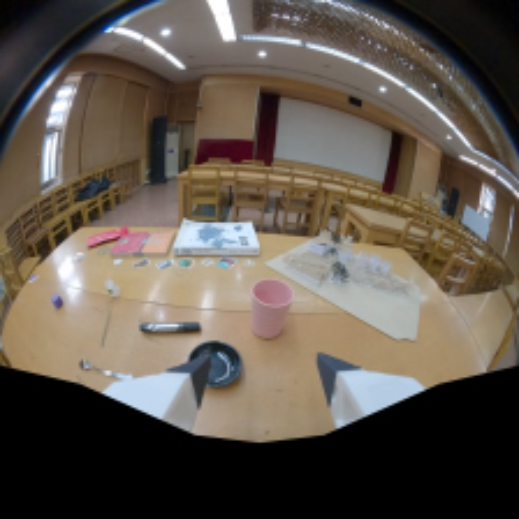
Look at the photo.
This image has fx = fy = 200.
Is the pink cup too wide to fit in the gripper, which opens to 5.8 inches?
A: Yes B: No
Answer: B
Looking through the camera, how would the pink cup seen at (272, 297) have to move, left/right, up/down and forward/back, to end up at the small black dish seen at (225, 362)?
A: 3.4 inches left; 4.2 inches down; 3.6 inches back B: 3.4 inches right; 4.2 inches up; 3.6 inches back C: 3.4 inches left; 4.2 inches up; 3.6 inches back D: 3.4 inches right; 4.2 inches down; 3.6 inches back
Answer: A
